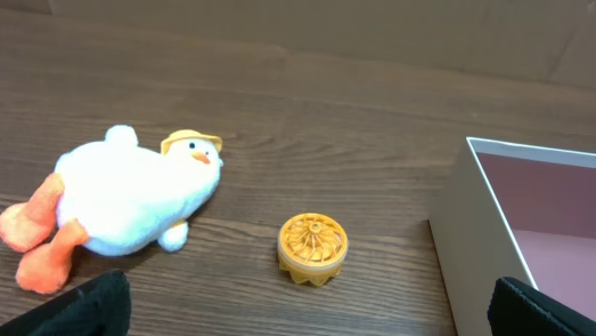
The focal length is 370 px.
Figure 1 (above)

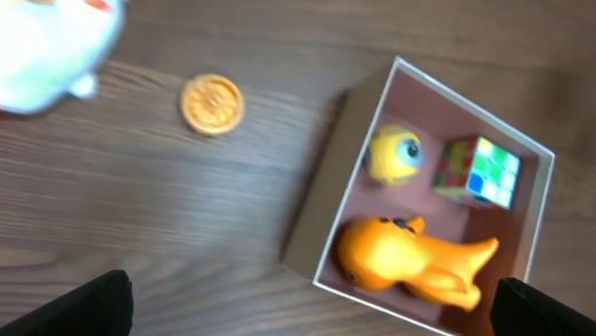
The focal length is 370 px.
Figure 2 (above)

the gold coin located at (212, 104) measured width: 5.3 cm
